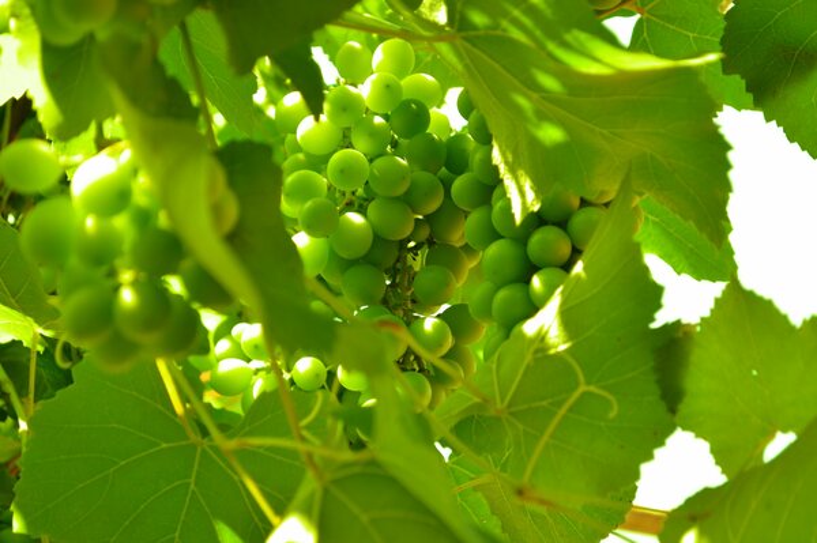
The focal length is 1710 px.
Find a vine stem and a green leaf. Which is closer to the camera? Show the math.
Vine stem: pixel (217, 437), depth ≈ 48.0 cm
Green leaf: pixel (213, 71), depth ≈ 63.1 cm
Depths: 48.0 < 63.1
Closer to the camera: vine stem
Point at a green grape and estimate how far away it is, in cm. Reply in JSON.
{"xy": [49, 232], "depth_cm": 42.6}
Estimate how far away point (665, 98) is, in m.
0.532
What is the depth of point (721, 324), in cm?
49.9
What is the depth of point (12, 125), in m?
0.858
